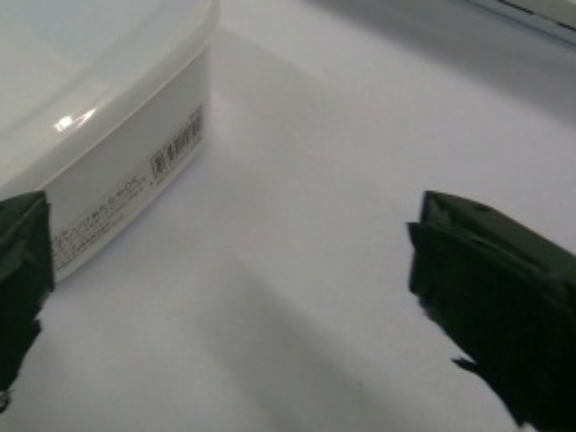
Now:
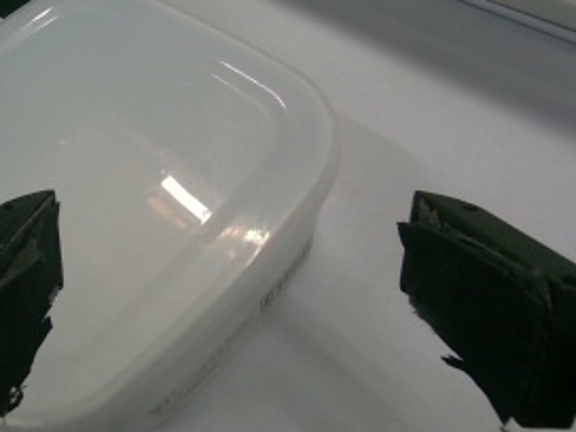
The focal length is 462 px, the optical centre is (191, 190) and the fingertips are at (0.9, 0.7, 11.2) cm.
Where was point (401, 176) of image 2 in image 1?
[302, 92]
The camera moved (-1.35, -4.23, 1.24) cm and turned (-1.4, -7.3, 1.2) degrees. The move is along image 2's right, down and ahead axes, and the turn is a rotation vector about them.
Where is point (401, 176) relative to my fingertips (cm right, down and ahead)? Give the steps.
Same point in image 1: (302, 92)
Lens distortion: small
With the camera's turn undone = (302, 92) rotated by (1.4, 7.3, -1.2) degrees = (365, 73)
Disparity in y = 73 - 176 = -103 px
Pixels from centre = 73 - 190 = -117 px
Depth = (focal length · move down - pixels from centre · move ahead) / disparity = (462 · (-4.23) - (-117) · 1.24) / (-103) = (-1954.26 - (-145.08)) / (-103) = -1809.18 / (-103) = 17.6 cm
Right of the camera = (x - centre x) · depth / focal length = (401 - 191) · 17.6 / 462 = 8.0 cm
Down from the camera = (y - centre y) · depth / focal length = (176 - 190) · 17.6 / 462 = -0.5 cm
Offset = (right, down, depth) - fingertips = (8.0, -0.5, 17.6) - (0.9, 0.7, 11.2) = (7.1, -1.2, 6.4) cm
Between the fingers? no
